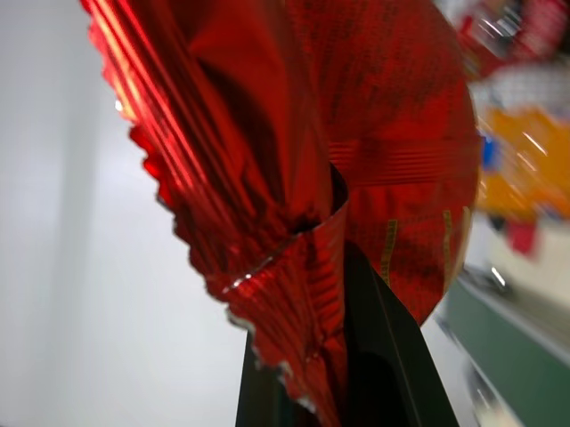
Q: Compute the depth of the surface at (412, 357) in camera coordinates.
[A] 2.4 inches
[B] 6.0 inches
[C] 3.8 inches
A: [A]
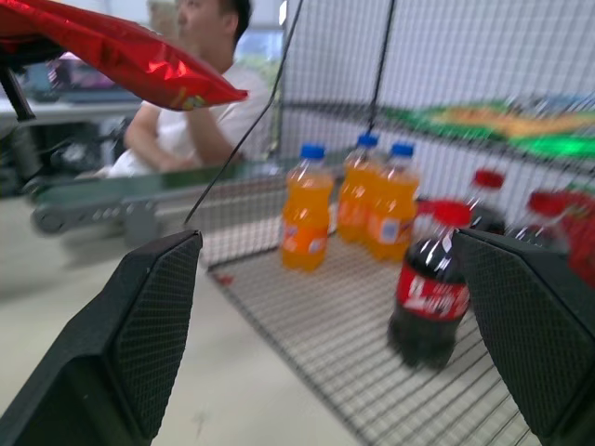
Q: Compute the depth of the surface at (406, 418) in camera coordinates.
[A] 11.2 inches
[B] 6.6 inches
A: [A]
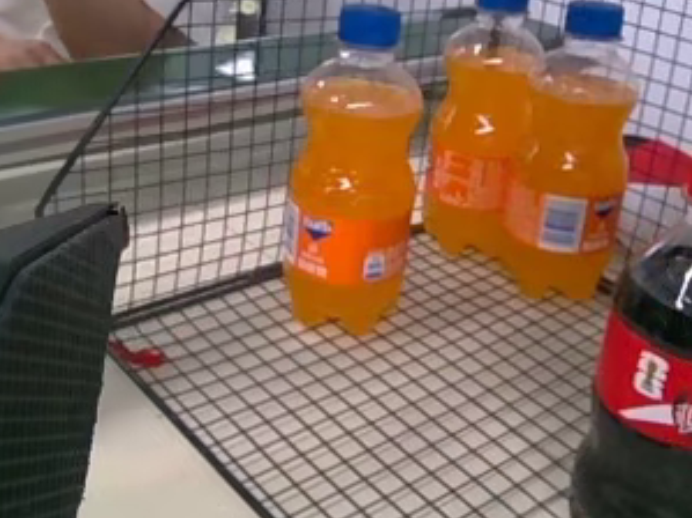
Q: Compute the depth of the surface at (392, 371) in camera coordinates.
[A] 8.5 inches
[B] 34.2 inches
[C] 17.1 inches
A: [C]
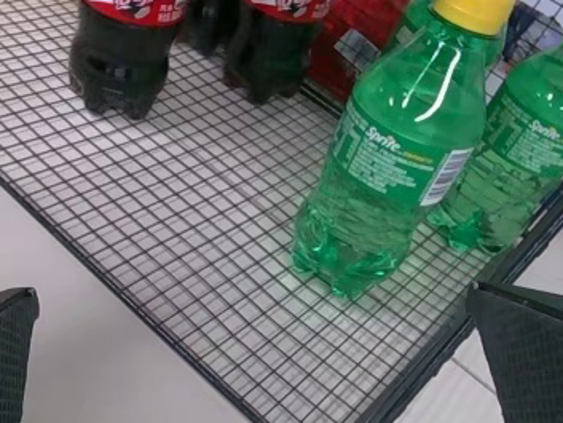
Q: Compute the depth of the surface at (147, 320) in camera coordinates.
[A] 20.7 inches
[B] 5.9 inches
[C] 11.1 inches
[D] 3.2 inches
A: [C]
